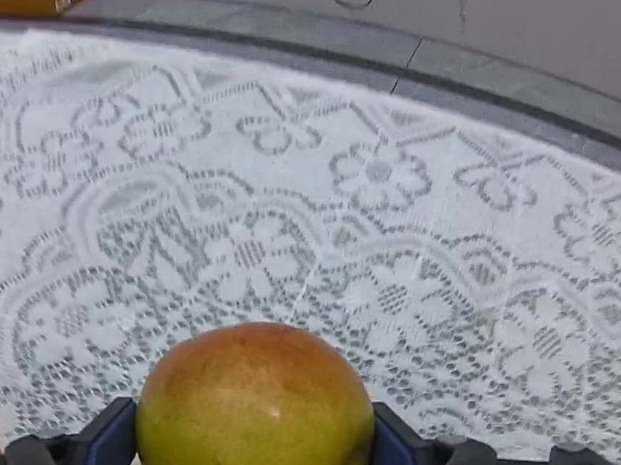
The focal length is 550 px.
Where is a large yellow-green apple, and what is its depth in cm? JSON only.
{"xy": [253, 424], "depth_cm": 10.8}
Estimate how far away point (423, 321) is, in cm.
24.4
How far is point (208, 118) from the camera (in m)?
0.352
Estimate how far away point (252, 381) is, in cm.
11.3
